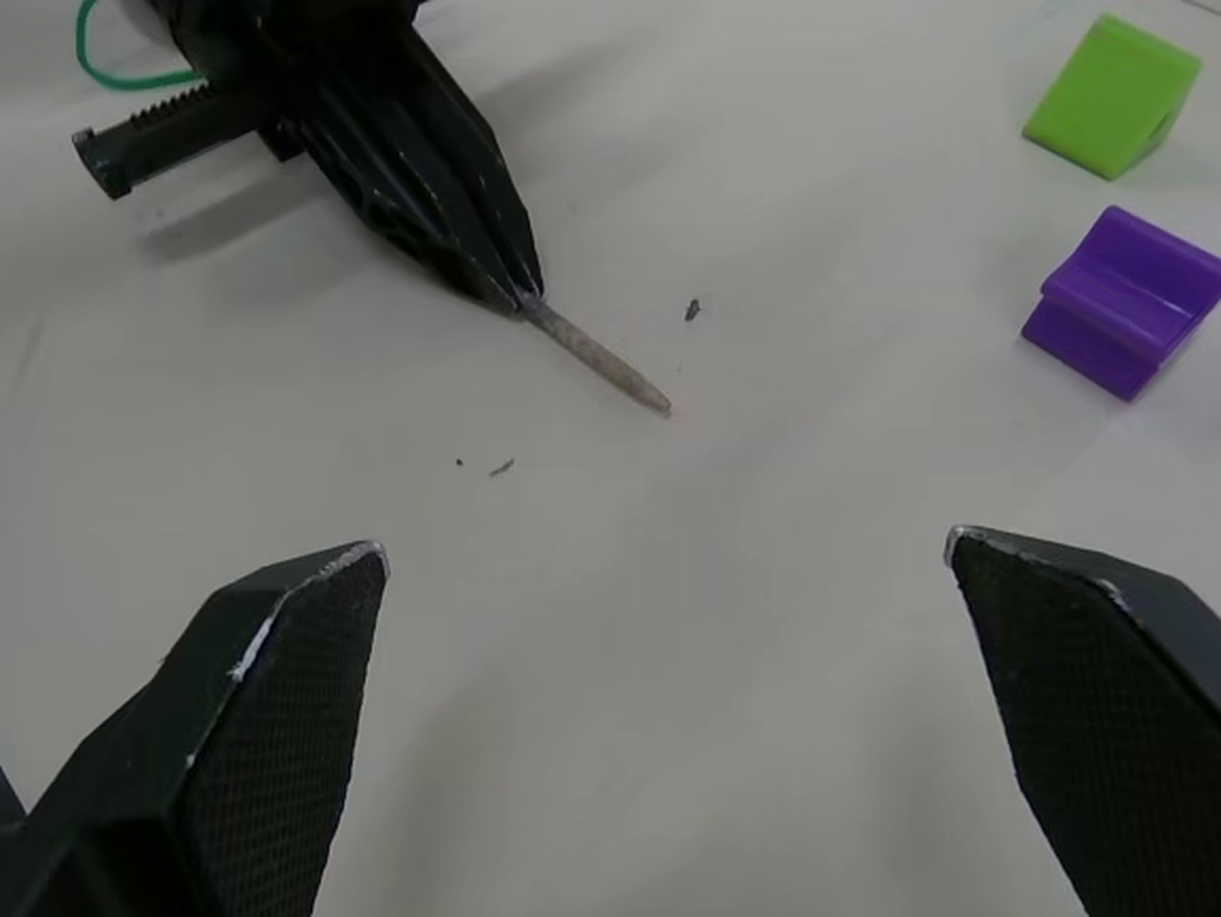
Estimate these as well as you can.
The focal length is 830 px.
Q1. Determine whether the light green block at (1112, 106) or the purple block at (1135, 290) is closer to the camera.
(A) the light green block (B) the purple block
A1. (B) the purple block

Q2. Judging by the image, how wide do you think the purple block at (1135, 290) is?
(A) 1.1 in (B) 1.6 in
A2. (A) 1.1 in

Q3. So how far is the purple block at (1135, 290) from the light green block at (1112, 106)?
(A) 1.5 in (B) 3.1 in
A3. (B) 3.1 in

